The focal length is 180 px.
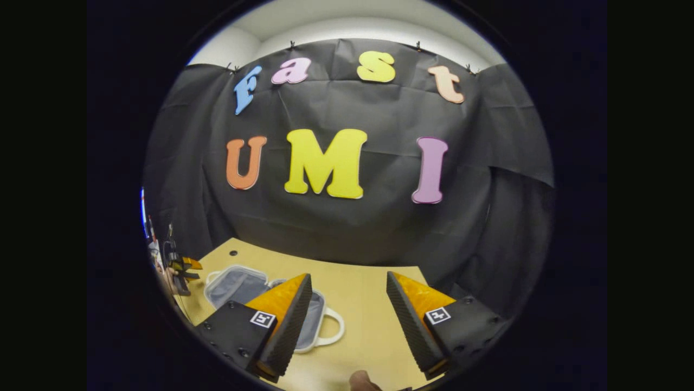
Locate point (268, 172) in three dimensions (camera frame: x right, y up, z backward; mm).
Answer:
(-375, 219, -805)

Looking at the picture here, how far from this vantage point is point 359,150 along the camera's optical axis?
0.713m

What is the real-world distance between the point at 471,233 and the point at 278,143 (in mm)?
1102

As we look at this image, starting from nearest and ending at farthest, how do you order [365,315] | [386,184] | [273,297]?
1. [273,297]
2. [365,315]
3. [386,184]

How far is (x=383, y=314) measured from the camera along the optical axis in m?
0.526

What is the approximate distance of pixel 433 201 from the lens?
0.723 metres

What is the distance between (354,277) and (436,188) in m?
0.577

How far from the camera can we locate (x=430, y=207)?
2.439 ft

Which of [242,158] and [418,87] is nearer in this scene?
[418,87]

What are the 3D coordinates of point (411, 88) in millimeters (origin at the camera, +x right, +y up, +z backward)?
(309, 649, -600)

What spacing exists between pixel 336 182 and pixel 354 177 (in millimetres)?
84

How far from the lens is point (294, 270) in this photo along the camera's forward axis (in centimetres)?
76.1

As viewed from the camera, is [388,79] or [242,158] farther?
[242,158]

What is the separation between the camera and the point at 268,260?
81.4cm

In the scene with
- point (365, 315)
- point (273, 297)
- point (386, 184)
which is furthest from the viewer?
point (386, 184)

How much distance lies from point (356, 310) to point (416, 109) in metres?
0.959

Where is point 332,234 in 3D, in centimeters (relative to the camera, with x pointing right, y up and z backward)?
(-5.9, -12.0, -82.7)

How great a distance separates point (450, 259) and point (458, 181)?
0.460 metres

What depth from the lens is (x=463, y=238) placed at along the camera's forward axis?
75.6 centimetres

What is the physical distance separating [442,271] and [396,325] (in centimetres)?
51.4

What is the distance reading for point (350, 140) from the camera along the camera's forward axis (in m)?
0.704

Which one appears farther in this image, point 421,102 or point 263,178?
point 263,178

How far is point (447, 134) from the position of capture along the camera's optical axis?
2.087ft
